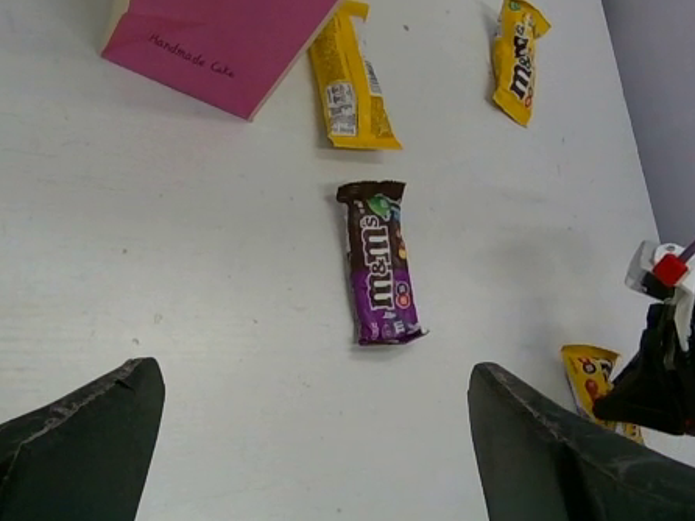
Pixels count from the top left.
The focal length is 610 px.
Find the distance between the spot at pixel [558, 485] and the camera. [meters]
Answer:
0.087
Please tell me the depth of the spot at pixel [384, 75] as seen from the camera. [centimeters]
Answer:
55.4
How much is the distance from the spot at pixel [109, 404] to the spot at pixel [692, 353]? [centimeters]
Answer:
48.5
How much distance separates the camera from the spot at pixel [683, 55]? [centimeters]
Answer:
82.5
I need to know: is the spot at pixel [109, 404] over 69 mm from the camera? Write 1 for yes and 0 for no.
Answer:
1
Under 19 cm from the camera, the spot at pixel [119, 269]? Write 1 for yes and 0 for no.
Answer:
0
